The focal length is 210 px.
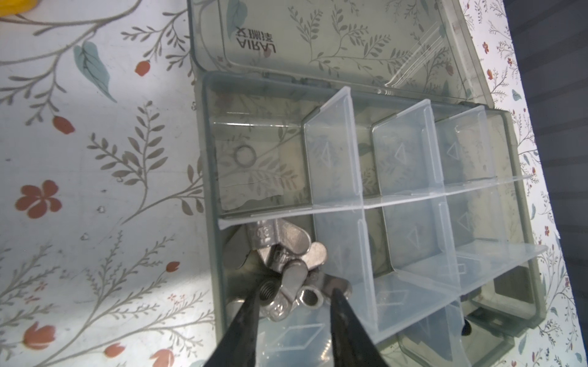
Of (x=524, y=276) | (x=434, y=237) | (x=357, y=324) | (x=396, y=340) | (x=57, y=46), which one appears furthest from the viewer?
(x=524, y=276)

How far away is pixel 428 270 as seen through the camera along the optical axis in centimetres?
15.4

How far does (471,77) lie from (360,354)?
11.97 inches

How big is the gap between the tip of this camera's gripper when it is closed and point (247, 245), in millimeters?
46

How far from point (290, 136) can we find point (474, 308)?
0.253 m

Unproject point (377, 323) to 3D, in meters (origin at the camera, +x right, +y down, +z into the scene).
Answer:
(0.047, 0.073, 0.116)

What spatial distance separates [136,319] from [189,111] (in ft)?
0.383

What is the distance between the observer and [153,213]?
120 millimetres

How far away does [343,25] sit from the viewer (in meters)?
0.195

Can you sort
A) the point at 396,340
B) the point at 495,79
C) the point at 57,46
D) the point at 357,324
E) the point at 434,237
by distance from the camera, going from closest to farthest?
the point at 357,324
the point at 57,46
the point at 434,237
the point at 396,340
the point at 495,79

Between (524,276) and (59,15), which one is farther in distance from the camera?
(524,276)

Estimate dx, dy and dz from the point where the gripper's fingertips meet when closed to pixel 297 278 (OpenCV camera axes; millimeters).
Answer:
(3, 2, 30)

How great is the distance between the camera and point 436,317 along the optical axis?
0.150 meters

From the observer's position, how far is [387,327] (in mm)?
111

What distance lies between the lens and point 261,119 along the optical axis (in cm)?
14.9

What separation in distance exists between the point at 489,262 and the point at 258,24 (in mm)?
263

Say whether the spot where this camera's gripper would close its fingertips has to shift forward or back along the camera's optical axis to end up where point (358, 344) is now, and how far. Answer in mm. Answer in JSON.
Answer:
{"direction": "back", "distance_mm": 30}

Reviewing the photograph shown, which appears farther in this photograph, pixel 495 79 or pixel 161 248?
pixel 495 79

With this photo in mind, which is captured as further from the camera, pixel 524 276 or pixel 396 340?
pixel 524 276

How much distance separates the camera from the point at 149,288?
0.381 ft

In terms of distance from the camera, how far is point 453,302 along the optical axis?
13.9 centimetres

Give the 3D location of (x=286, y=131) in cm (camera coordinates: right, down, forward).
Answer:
(-0.6, -3.7, 15.9)

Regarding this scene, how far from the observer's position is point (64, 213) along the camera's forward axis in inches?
4.12

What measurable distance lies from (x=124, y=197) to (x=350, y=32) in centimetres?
22.2

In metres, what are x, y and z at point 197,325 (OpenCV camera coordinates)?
(-0.058, 0.080, 0.124)

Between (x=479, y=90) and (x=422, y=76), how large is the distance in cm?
6.4

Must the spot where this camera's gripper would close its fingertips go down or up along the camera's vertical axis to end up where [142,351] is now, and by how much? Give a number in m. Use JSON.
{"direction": "down", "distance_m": 0.035}
